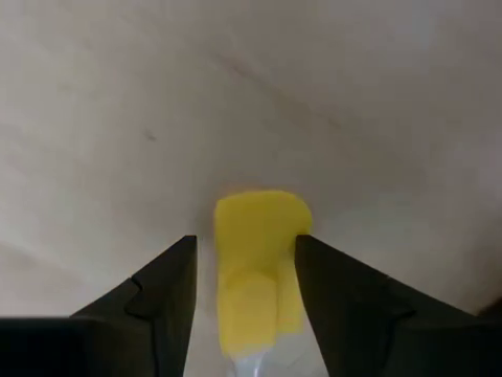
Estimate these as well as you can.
How far to the left or right of where the gripper is pointing is the yellow spatula at (x=258, y=250)?
Answer:
0.005 m to the right.
Estimate the distance between the camera and the yellow spatula at (x=258, y=250).
Answer:
0.111 m.
